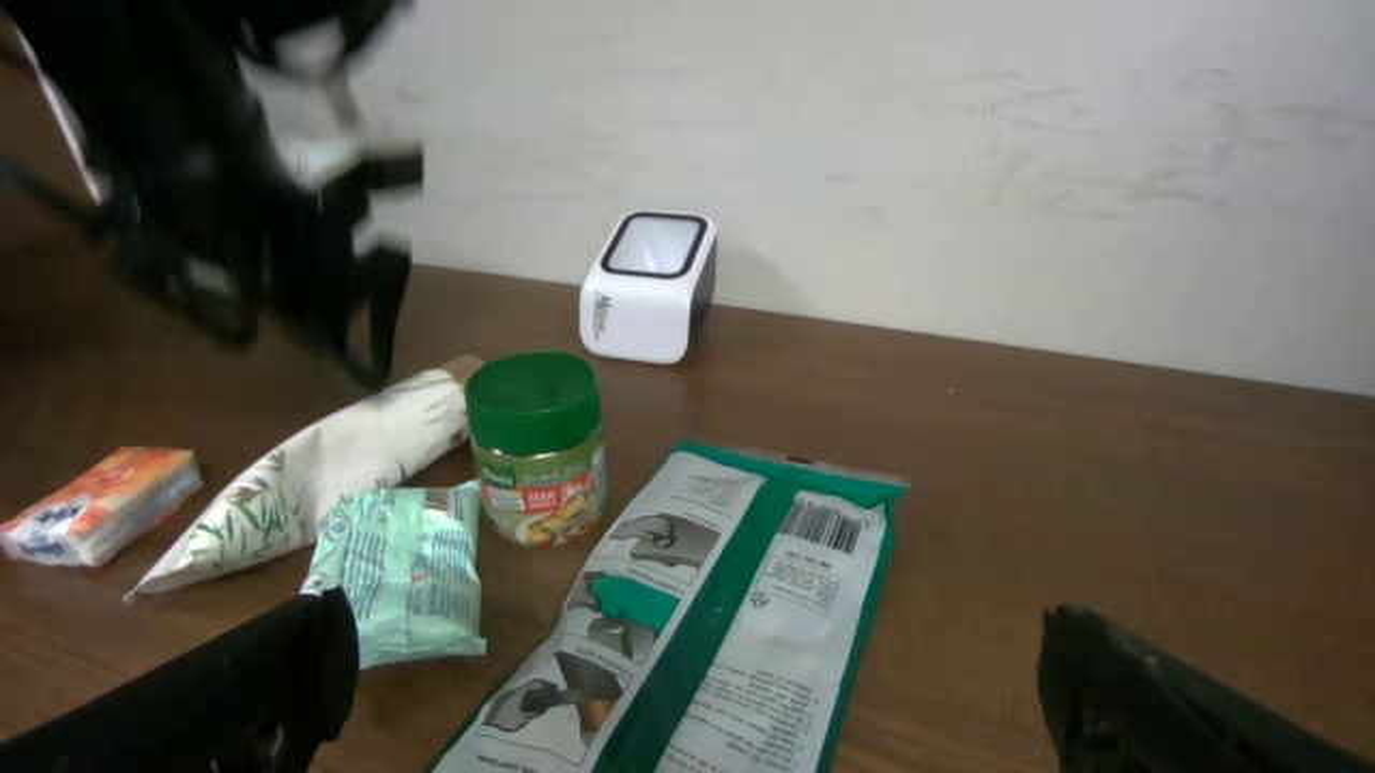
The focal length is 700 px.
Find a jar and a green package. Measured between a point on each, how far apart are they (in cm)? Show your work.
Jar: at (531, 389), depth ~ 34.0 cm
Green package: at (398, 533), depth ~ 32.6 cm
Gap across the image ~ 9.0 cm
Depth gap = 34.0 - 32.6 = 1.4 cm
Distance = sqrt(gap across the image**2 + depth gap**2) = sqrt(9.0**2 + 1.4**2) = 9.1 cm
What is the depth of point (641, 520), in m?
0.35
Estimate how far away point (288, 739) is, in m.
0.09
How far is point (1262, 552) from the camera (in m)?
0.36
